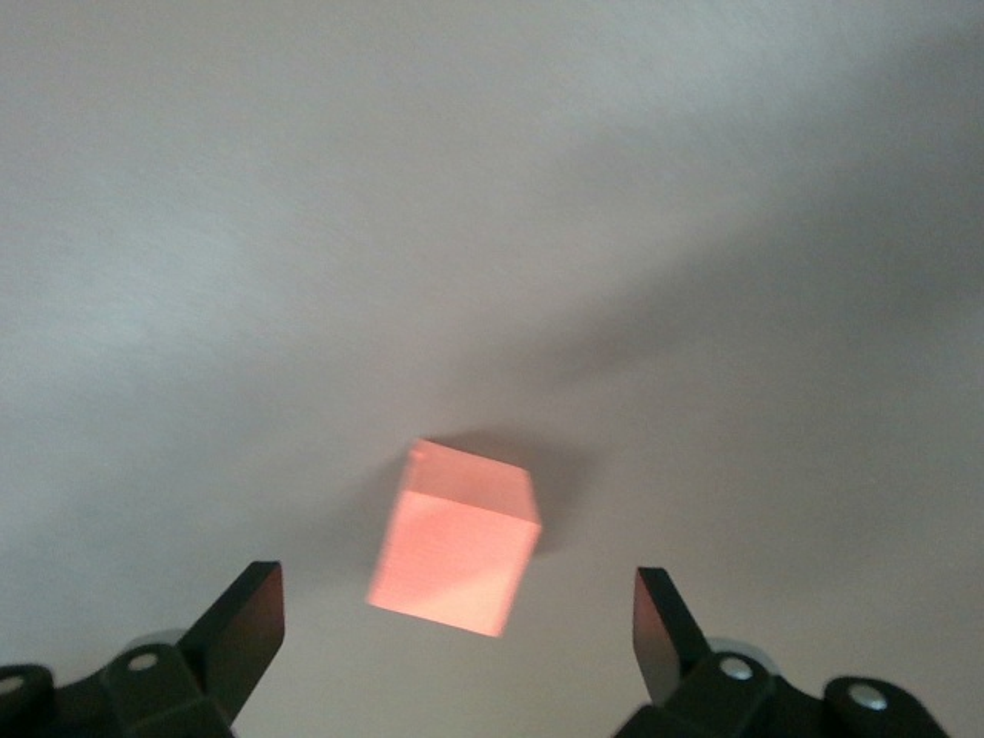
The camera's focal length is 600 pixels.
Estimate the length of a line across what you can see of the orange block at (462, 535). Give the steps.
Real size ≈ 8.1 cm
Endpoints: (437, 621), (485, 457)
Apparent size = √((485 - 437)² + (621 - 457)²) = 171 px
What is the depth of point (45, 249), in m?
0.28
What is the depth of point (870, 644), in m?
0.35
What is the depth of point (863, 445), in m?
0.32
